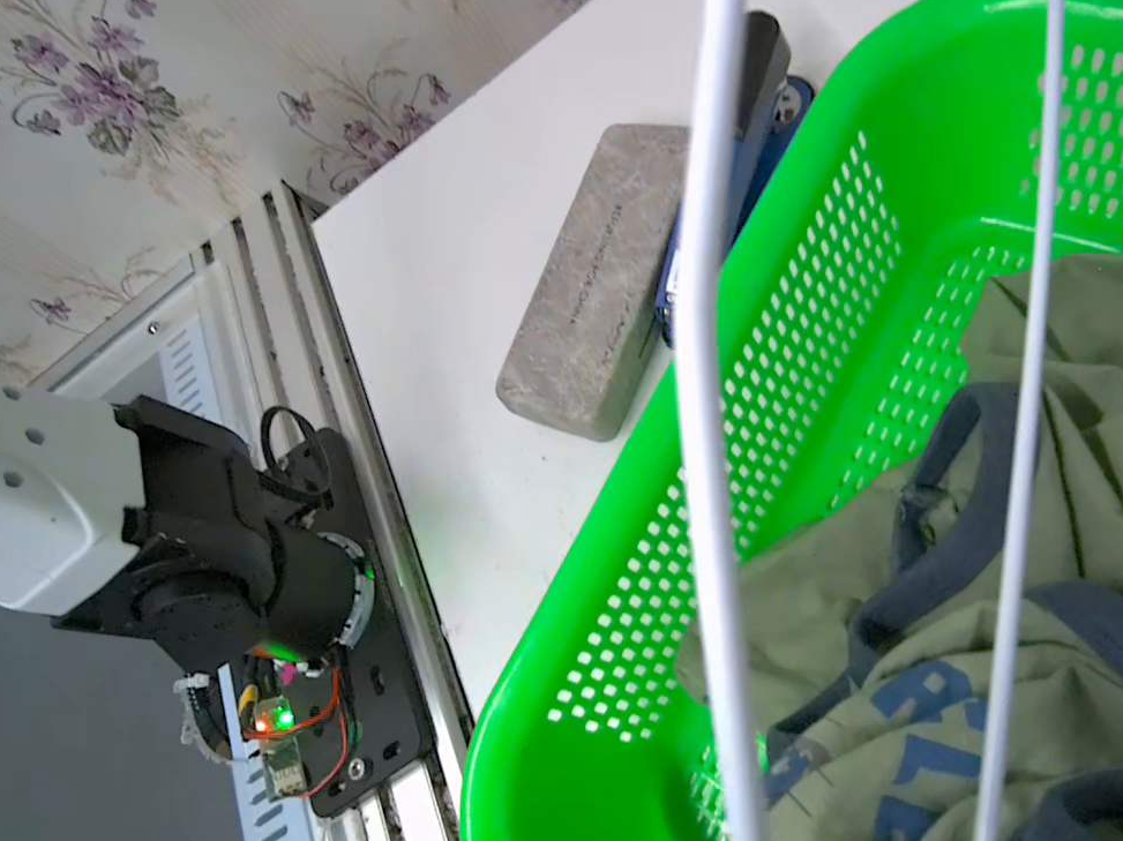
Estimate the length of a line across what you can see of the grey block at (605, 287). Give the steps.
Actual size ≈ 16.1 cm
Endpoints: (550, 426), (670, 126)
Apparent size = √((670 − 550)² + (426 − 126)²) = 323 px
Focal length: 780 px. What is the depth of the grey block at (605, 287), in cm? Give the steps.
Depth = focal length × actual size / apparent size = 780 × 16.1 / 323 = 38.9 cm
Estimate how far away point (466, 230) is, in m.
0.49
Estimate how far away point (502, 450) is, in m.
0.42
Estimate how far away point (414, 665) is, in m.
0.40
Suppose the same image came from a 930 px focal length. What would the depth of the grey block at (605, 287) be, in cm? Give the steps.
Depth = focal length × actual size / apparent size = 930 × 16.1 / 323 = 46.4 cm
